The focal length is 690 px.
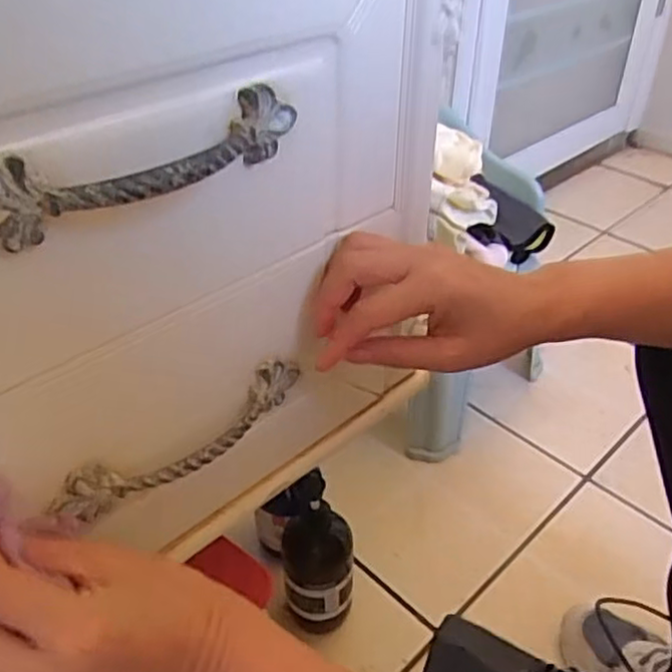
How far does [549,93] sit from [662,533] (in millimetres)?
986

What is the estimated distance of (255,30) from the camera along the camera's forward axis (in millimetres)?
308

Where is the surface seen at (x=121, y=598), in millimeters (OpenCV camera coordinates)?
(-91, 111, 292)

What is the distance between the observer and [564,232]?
1437 mm

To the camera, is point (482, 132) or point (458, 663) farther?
point (482, 132)

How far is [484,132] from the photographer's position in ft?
4.591

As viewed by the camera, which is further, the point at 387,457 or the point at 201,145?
the point at 387,457

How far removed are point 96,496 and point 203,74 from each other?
0.701ft

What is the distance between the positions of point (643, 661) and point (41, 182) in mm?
677

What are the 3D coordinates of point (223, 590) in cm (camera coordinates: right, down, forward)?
(-5.4, 12.2, 32.9)

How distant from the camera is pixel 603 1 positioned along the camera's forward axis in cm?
147.2

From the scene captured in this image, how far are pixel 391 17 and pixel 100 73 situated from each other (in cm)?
17.1

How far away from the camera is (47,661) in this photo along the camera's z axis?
0.272 m

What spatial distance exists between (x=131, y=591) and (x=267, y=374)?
152mm

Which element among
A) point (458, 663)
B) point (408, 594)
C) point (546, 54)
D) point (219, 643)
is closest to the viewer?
point (458, 663)

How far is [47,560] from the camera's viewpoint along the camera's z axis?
31.1 cm

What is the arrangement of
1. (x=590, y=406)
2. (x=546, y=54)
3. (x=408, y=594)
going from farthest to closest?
(x=546, y=54) > (x=590, y=406) > (x=408, y=594)

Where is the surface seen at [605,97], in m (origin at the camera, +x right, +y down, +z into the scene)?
(0.648, -0.573, 1.653)

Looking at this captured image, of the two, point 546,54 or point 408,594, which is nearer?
point 408,594

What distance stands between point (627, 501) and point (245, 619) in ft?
2.348

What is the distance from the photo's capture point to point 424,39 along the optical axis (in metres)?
0.391

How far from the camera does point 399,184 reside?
0.434 m

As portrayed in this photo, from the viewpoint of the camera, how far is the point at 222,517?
0.446 metres
